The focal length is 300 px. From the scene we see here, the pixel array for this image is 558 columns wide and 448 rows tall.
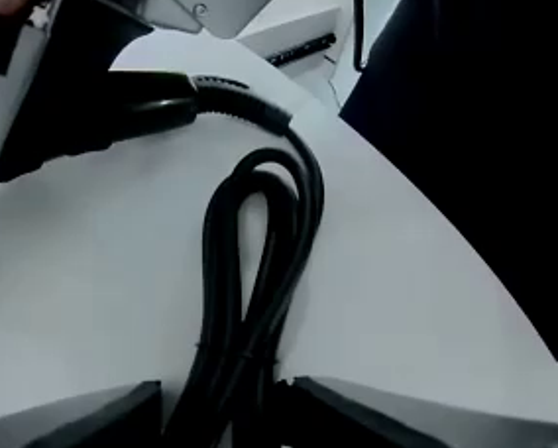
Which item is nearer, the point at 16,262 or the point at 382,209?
the point at 16,262

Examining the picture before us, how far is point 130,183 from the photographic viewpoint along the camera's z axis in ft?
0.434

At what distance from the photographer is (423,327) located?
13.8cm

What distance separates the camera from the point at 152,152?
0.469 ft

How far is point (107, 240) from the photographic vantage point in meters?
0.117

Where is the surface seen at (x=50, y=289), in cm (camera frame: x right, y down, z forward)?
(-9.7, 2.8, 10.2)

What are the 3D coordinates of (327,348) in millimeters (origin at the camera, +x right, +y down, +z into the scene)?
(22, 53, 122)

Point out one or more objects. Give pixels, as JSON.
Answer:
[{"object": "folded cord", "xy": [248, 295]}]

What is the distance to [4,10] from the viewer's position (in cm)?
4.8

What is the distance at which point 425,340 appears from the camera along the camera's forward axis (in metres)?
0.135

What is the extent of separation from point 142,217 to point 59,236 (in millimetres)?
41

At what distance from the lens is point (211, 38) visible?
201mm

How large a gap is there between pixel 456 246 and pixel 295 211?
0.100 meters

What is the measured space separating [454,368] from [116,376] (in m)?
0.155

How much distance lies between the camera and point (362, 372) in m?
0.120

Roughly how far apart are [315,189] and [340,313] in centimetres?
6.0

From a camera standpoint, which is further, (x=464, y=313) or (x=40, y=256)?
(x=464, y=313)

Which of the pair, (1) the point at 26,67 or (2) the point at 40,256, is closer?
(1) the point at 26,67
